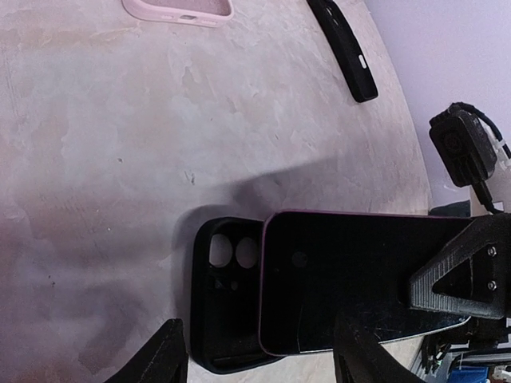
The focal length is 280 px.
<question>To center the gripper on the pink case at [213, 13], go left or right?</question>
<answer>left</answer>
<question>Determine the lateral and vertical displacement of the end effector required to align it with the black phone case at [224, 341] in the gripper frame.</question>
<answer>left by 1.7 cm, down by 3.3 cm</answer>
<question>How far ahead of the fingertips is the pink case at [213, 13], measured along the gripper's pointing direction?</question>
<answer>around 13.4 cm</answer>
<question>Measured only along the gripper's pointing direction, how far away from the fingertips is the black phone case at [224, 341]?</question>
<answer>around 1.7 cm</answer>
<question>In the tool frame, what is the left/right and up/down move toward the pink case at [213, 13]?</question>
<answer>left by 2.9 cm, up by 12.3 cm</answer>
